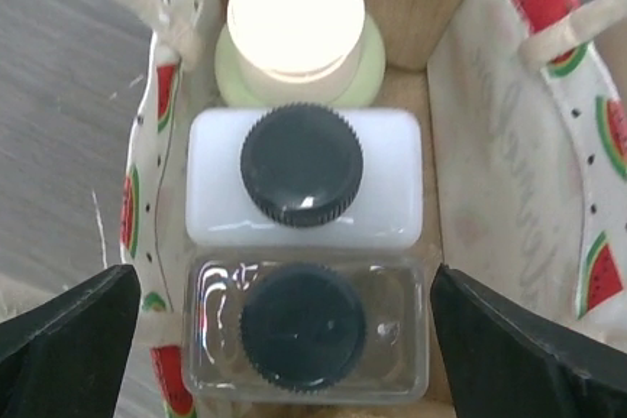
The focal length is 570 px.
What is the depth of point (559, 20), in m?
0.202
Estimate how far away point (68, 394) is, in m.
0.107
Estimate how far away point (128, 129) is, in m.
0.354
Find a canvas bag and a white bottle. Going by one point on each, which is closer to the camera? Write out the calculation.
Canvas bag: pixel (529, 165), depth ~ 24.9 cm
White bottle: pixel (297, 175), depth ~ 16.0 cm
Comparison: 16.0 < 24.9
Answer: white bottle
